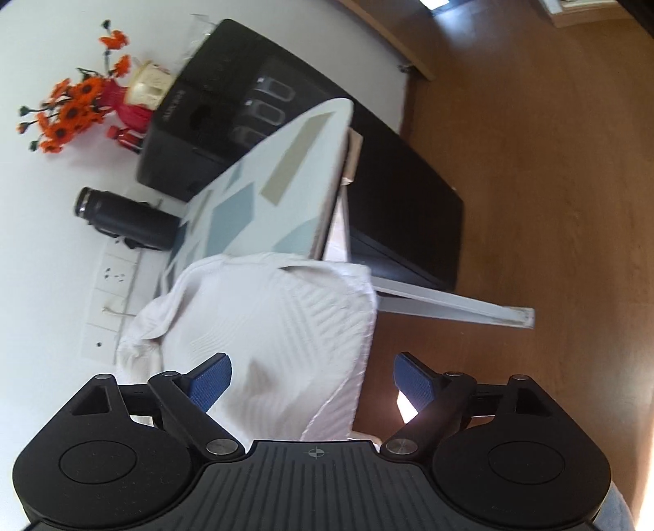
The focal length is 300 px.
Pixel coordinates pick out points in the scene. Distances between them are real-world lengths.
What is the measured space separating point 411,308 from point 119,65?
1099 millimetres

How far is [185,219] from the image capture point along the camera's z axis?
1.890 feet

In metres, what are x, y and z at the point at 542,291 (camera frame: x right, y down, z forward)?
(0.617, 0.020, 0.650)

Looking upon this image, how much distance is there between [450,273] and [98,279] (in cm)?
94.8

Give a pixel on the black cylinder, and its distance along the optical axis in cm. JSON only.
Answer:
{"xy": [123, 219], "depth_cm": 55.4}

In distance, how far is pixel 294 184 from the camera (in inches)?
8.46

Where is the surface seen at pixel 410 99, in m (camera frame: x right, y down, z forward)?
(0.476, -0.889, 1.226)

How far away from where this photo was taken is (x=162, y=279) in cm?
60.7

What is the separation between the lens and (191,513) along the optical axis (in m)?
0.037

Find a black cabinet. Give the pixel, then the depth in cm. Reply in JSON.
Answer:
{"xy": [389, 195], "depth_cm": 67.5}

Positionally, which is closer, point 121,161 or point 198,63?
point 198,63

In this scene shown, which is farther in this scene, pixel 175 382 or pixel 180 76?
pixel 180 76

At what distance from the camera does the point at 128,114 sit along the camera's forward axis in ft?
1.639

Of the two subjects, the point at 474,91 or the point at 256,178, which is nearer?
the point at 256,178

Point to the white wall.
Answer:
[41,246]

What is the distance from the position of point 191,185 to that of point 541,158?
100.9cm

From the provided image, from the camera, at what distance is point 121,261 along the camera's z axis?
62.8 centimetres

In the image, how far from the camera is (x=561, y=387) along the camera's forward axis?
0.533m

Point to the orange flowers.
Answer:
[69, 117]

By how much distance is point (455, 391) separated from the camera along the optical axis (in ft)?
0.254

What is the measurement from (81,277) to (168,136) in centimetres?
43.1
